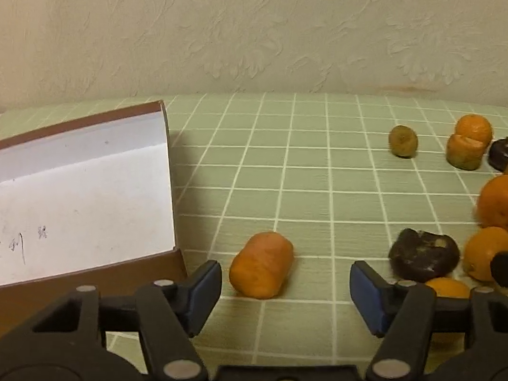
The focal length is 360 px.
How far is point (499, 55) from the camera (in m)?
0.411
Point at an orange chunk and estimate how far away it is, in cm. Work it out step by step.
Location: (262, 265)
Endpoints: (247, 297), (277, 233)
Size in pixels = sqrt((277 - 247)**2 + (297 - 233)**2) = 71 px
Real size ~ 3.8 cm
Distance = focal length * real size / size in pixels = 360 * 3.8 / 71 = 19.3 cm
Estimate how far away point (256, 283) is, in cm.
17.8
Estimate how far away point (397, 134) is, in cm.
29.9
